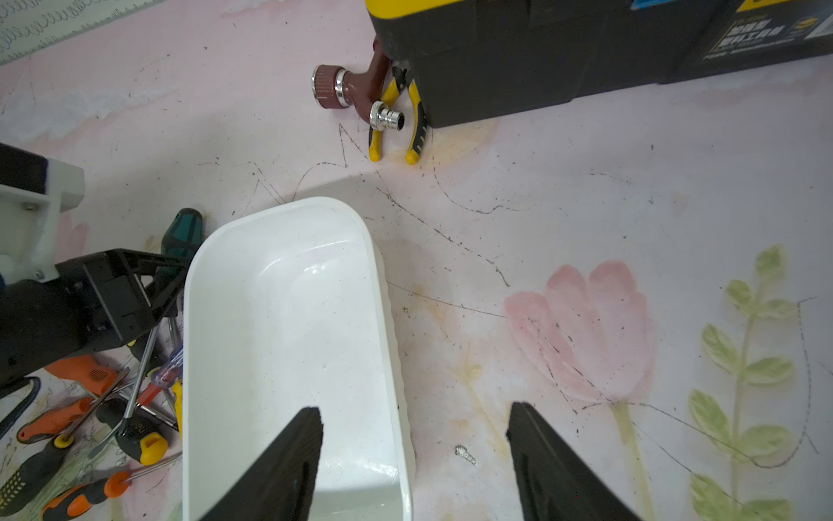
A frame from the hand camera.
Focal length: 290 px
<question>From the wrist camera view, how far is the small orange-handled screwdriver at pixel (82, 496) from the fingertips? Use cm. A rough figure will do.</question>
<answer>Approximately 40 centimetres.</answer>
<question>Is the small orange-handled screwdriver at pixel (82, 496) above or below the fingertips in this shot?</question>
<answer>Below.</answer>
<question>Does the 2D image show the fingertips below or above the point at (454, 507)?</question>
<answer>Above.</answer>
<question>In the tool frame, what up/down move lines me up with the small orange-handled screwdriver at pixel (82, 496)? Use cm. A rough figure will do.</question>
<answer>23 centimetres down.</answer>
